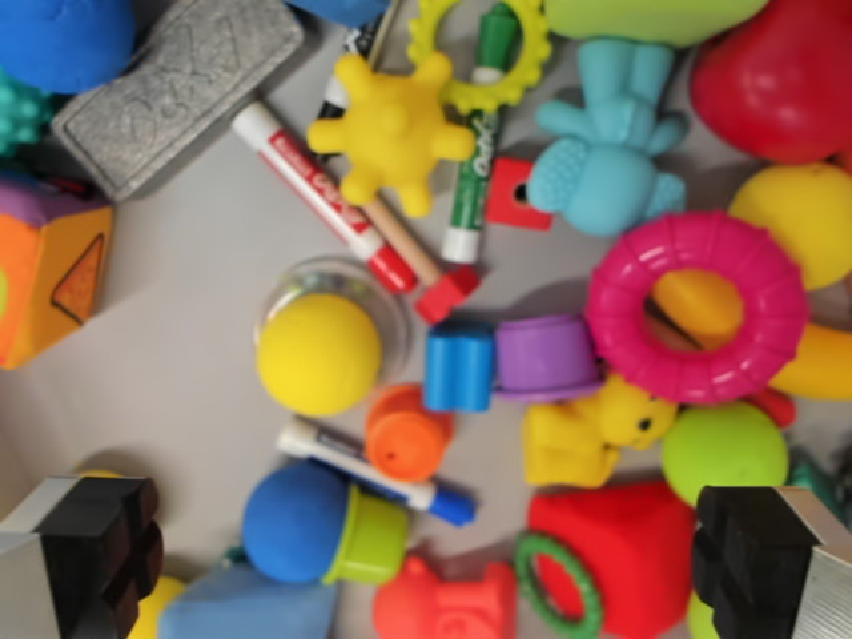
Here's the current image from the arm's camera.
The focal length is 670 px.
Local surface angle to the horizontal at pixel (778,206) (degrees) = 36
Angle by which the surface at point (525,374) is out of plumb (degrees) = 57
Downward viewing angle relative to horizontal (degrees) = 74
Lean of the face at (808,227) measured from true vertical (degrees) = 75
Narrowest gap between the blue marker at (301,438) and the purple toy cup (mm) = 77
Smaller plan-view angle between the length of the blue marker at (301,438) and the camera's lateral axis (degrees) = 26
